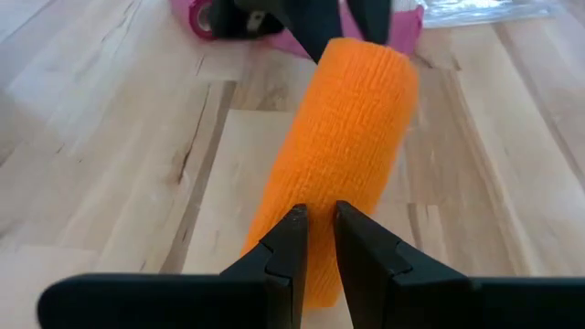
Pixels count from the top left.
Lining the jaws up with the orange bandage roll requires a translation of 0.004 meters right and 0.017 meters up.
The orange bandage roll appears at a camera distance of 0.113 meters.
